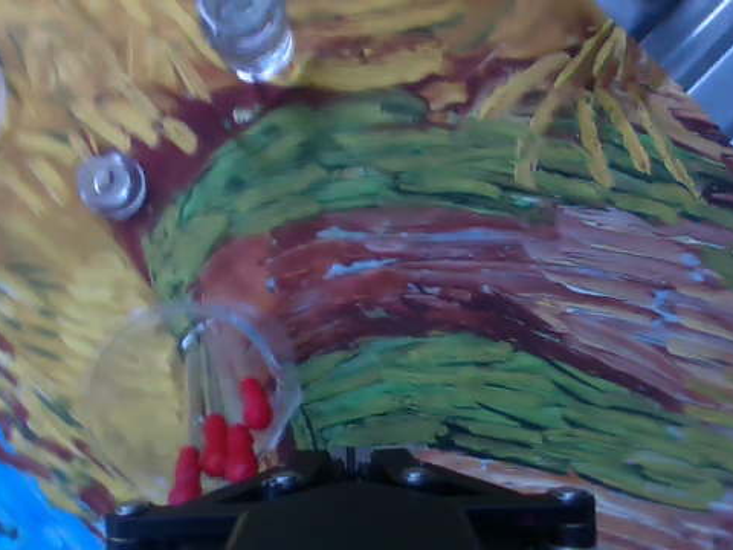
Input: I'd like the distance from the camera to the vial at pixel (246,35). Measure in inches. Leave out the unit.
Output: 13
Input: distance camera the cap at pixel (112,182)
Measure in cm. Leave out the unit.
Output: 40
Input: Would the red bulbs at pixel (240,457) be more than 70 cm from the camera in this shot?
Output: No.
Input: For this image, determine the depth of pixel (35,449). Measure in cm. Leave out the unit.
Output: 40
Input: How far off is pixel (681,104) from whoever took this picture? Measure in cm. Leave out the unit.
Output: 40
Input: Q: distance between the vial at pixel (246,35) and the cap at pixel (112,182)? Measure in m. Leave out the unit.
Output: 0.13
